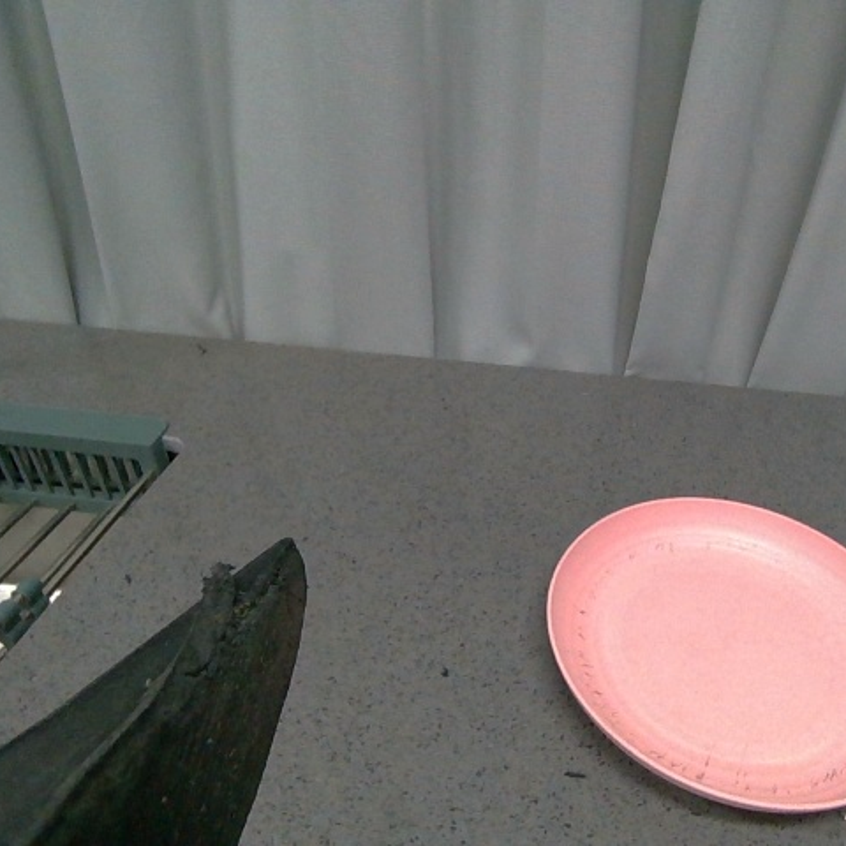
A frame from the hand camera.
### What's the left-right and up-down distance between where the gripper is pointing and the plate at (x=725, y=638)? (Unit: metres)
Right 0.114 metres, down 0.263 metres

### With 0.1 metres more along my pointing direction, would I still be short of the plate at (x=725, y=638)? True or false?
True

